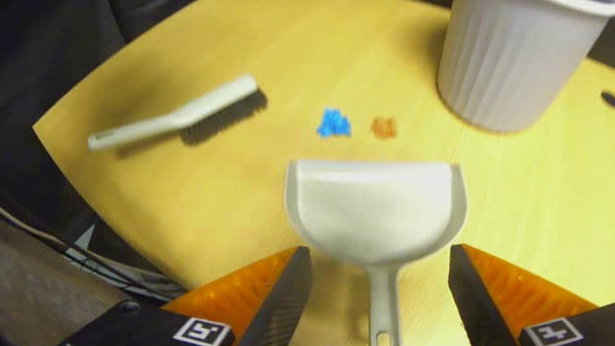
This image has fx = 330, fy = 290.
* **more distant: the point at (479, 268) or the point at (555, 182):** point at (555, 182)
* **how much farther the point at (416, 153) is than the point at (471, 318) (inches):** 11
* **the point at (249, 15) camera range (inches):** 23
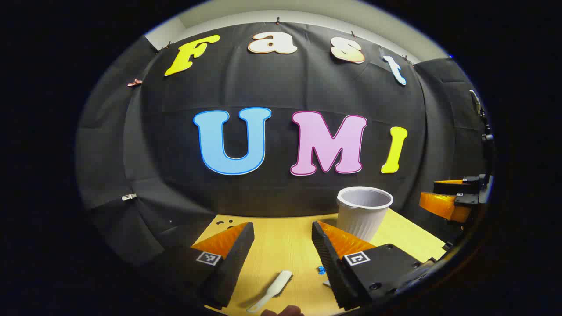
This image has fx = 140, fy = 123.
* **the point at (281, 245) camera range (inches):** 18
